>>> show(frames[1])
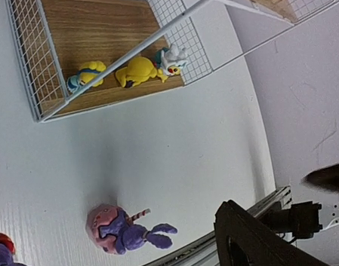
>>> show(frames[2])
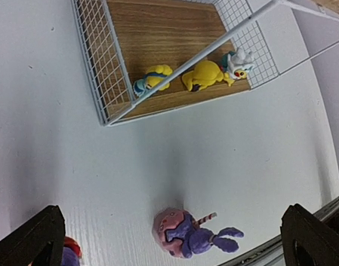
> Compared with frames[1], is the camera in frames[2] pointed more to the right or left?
left
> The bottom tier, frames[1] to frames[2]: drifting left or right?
right
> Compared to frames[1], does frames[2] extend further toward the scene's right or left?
left
